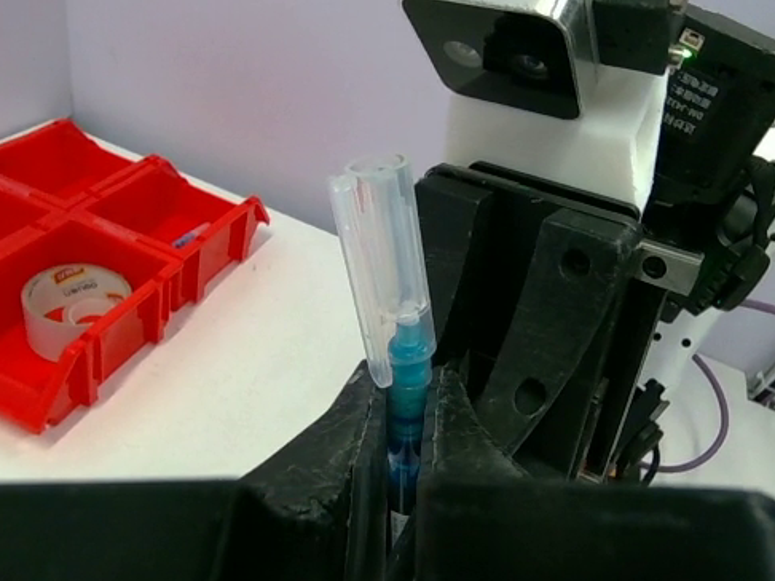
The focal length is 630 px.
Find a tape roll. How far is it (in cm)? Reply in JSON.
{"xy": [66, 297], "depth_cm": 56.1}
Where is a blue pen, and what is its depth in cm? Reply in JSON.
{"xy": [375, 190], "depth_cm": 10.5}
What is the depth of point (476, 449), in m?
0.094
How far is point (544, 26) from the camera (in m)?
0.127
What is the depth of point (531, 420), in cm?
15.0
